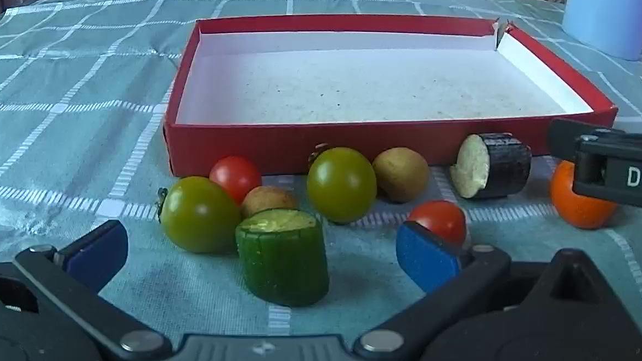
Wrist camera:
(1) To get the shallow red box @ <263, 90> to the red tomato @ <440, 216>, which way does it have to go in the frame: down or up?
Solution: down
(2) On the screen, to get to the cucumber stub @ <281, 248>, which vertical direction does the shallow red box @ <263, 90> need to take?
Solution: down
(3) which direction does the orange @ <583, 212> need to be dragged to reach the red tomato @ <440, 216>, right or left?
Solution: left
(4) The orange @ <583, 212> won't move. To reach it, does the shallow red box @ <263, 90> go up or down in the image?
Solution: down
